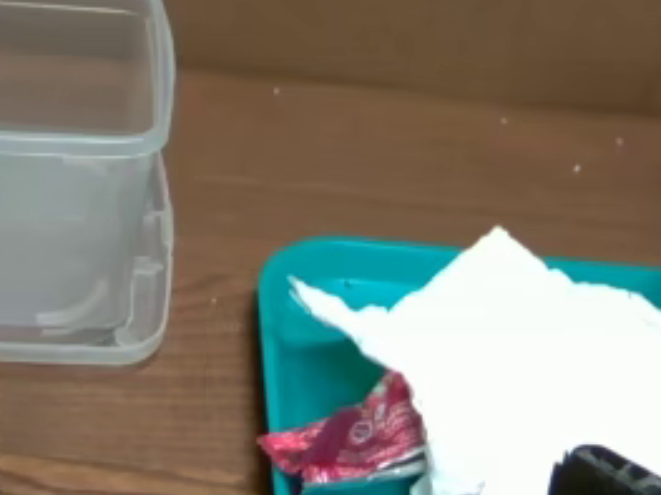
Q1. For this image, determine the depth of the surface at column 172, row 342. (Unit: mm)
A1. 353

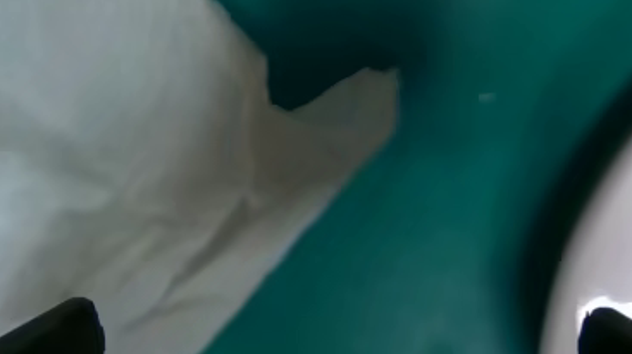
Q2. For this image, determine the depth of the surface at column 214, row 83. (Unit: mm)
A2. 140

